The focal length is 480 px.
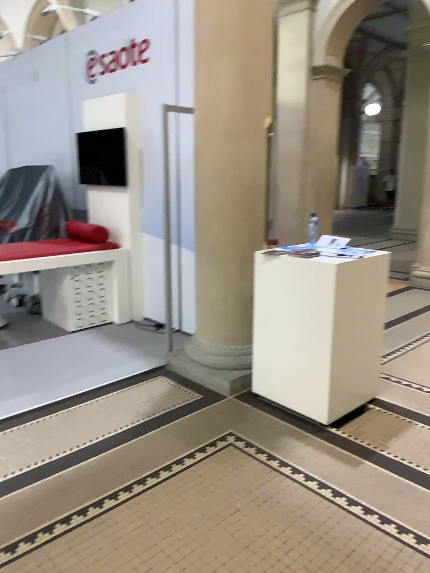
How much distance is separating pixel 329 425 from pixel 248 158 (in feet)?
5.78

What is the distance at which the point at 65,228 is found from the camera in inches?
186

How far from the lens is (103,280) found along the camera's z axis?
15.3 ft

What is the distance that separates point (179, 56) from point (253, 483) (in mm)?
3357

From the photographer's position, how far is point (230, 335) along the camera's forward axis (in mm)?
3420

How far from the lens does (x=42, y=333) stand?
174 inches

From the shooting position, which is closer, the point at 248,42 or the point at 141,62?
the point at 248,42

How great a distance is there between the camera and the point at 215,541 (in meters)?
1.93

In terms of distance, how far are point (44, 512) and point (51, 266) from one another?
8.11 feet

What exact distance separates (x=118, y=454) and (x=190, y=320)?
73.5 inches

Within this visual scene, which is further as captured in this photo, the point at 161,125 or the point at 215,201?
the point at 161,125

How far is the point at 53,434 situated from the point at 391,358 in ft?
8.89

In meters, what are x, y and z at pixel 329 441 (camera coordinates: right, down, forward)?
(0.64, 0.90, 2.65)

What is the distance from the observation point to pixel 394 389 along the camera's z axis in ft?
10.9

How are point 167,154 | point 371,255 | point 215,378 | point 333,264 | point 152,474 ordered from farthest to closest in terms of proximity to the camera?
point 167,154, point 215,378, point 371,255, point 333,264, point 152,474

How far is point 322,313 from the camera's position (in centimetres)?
272

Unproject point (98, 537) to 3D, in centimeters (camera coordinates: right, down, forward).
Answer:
(-48, 106, 196)

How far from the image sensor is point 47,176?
4910 millimetres

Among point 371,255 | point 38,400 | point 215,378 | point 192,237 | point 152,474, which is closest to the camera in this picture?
point 152,474

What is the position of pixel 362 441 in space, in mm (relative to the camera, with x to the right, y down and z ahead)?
(830, 897, 2652)

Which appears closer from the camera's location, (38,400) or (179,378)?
(38,400)

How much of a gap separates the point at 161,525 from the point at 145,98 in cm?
364

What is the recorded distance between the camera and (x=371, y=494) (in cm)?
222
